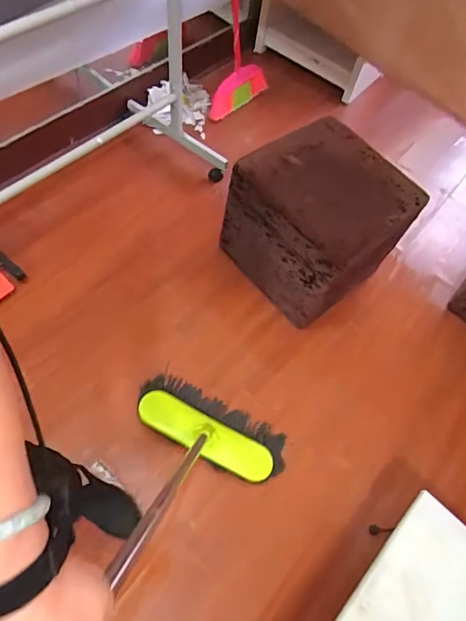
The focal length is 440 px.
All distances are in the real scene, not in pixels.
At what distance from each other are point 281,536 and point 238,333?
61.6 cm

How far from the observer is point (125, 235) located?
2076 millimetres

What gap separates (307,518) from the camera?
113.8 cm

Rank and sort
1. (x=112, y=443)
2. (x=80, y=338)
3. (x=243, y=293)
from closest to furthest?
(x=112, y=443)
(x=80, y=338)
(x=243, y=293)

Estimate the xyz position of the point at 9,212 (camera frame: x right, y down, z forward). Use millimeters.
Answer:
(-784, -345, 1529)

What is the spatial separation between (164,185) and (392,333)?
1159 millimetres

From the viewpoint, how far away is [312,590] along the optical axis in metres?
1.022

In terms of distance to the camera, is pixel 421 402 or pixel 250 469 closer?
pixel 250 469

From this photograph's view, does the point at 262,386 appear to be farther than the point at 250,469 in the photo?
Yes

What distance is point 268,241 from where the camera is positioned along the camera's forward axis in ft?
4.471

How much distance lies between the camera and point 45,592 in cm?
32.6

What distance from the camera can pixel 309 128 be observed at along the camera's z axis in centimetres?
139.7

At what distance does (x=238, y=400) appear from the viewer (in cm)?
128.2

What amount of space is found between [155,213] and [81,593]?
183.4 cm

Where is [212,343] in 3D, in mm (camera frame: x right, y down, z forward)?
(-66, 109, 1424)

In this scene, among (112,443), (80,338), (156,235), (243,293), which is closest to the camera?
(112,443)

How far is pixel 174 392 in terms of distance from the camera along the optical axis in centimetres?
122.7

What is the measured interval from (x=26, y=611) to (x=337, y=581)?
0.905 metres

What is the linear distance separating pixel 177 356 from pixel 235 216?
492mm

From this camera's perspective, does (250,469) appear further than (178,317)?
No

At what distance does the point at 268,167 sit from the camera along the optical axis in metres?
1.326

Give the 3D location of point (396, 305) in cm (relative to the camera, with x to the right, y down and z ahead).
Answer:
(57.3, -1.6, 153.3)

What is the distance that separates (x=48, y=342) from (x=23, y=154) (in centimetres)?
73.6
